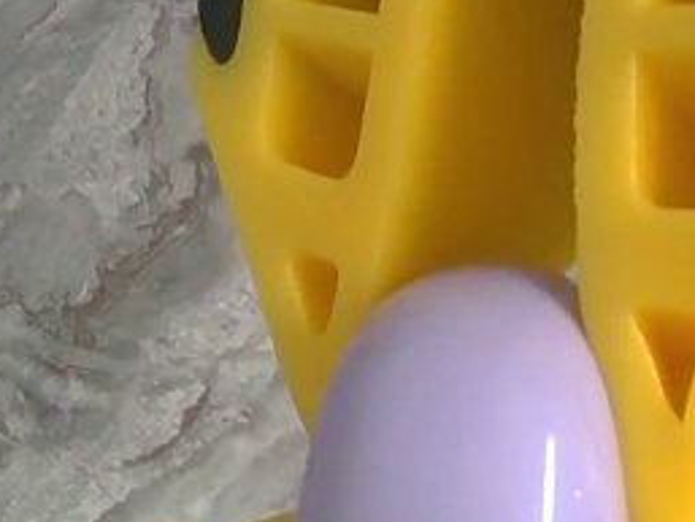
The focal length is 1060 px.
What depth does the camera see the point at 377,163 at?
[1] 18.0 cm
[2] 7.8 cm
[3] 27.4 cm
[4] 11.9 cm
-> 2
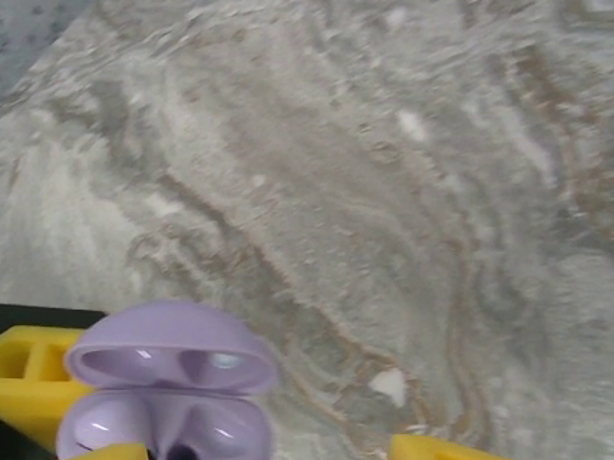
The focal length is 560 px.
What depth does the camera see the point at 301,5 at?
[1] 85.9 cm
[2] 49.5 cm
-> 2
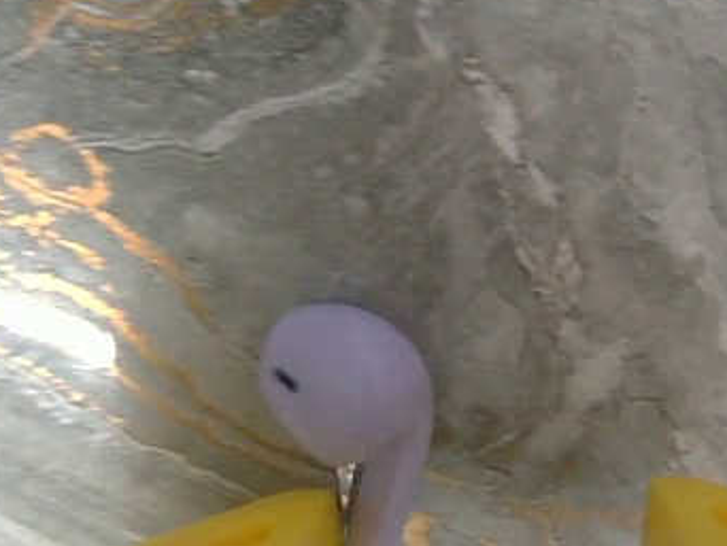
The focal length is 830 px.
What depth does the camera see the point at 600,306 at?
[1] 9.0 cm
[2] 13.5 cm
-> 1
